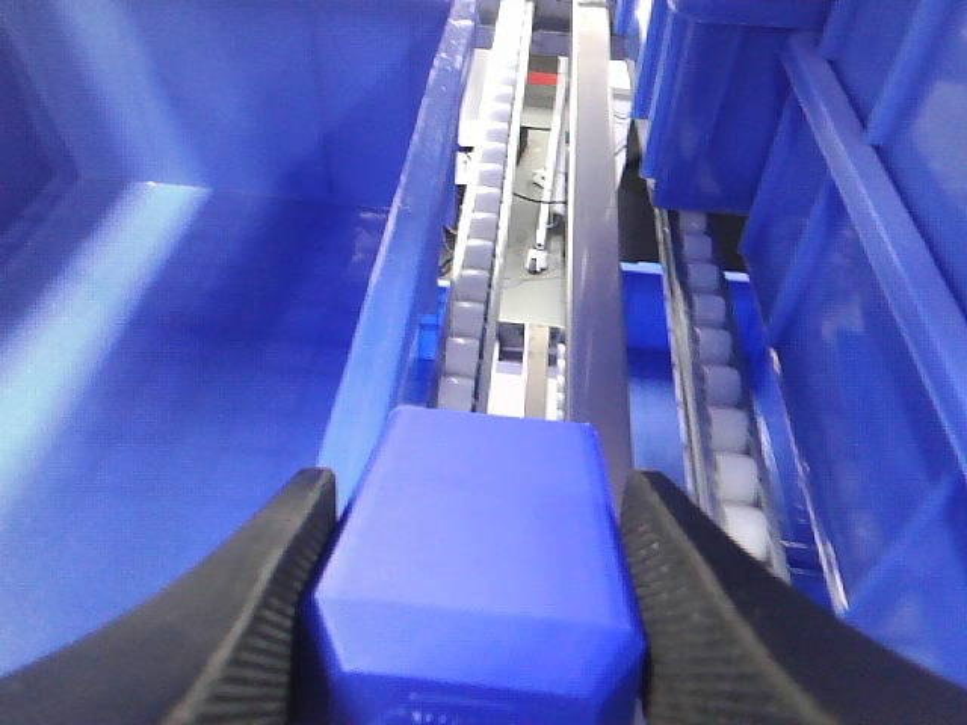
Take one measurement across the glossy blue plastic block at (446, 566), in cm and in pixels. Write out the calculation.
Physical size ≈ 3.7 cm
Endpoints: (327, 565), (625, 568)
Size in pixels = √((625 − 327)² + (568 − 565)²) = 298 px
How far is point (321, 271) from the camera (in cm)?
53.9
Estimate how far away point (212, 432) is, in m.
0.433
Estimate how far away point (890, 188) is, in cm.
36.7
